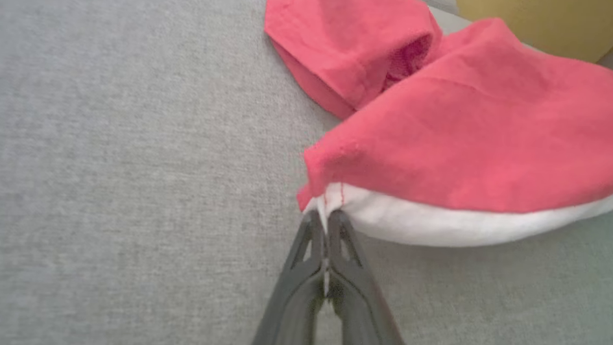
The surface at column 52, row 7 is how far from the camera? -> 17cm.
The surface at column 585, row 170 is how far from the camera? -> 15cm.
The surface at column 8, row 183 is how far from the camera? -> 11cm.
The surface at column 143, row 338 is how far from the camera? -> 10cm.
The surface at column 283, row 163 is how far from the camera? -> 15cm.
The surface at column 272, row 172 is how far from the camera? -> 15cm.
